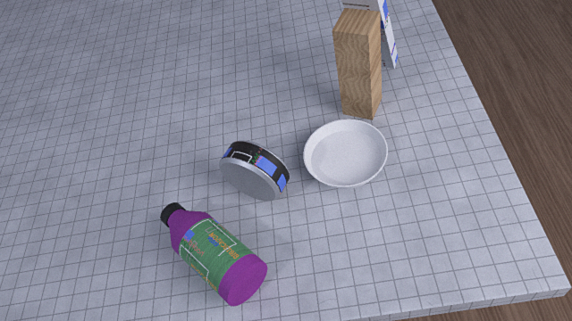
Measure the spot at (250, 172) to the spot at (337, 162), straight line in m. 0.127
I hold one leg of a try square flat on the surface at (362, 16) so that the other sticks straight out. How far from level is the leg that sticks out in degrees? 90
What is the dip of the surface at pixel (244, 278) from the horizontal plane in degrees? 89
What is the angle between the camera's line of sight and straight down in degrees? 37
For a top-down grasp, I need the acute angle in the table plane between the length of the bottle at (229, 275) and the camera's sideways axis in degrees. 43
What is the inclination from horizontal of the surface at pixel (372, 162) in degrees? 0
